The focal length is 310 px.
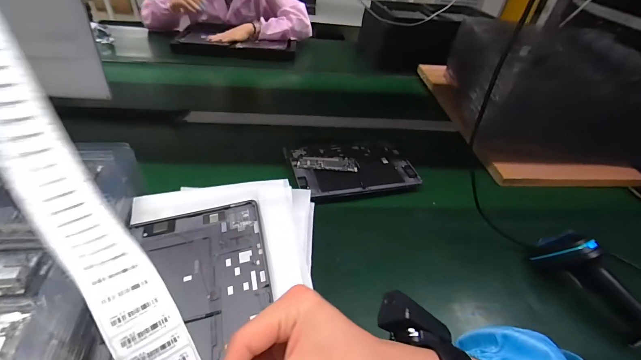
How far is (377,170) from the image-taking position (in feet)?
2.167

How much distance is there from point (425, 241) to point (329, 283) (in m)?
0.187

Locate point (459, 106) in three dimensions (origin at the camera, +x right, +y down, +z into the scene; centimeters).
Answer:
(39.4, -20.9, 89.2)

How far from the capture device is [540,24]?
1.006 meters

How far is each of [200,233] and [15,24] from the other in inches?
18.96

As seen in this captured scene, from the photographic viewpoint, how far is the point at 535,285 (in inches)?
19.68

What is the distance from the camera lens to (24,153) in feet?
0.692

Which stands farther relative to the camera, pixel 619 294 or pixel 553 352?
pixel 619 294

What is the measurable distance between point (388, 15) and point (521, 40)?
1.536 feet

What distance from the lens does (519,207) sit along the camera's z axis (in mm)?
730

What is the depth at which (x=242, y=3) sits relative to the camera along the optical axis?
1.241 metres

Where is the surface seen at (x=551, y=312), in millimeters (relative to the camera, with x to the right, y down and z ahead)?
(353, 203, 481)

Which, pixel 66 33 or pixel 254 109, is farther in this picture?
pixel 254 109

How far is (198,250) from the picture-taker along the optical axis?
370mm

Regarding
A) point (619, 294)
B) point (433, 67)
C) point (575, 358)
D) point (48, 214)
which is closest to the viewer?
point (48, 214)

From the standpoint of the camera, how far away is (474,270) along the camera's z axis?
20.27 inches

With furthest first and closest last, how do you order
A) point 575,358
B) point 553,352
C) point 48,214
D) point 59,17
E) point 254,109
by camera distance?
point 254,109
point 59,17
point 575,358
point 553,352
point 48,214

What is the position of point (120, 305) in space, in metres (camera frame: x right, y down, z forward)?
(-0.105, 0.066, 0.164)

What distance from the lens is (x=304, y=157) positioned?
669 millimetres

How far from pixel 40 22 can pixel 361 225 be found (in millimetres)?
649

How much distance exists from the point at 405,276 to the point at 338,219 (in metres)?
0.144

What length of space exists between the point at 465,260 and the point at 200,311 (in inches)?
16.42

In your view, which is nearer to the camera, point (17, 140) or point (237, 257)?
point (17, 140)
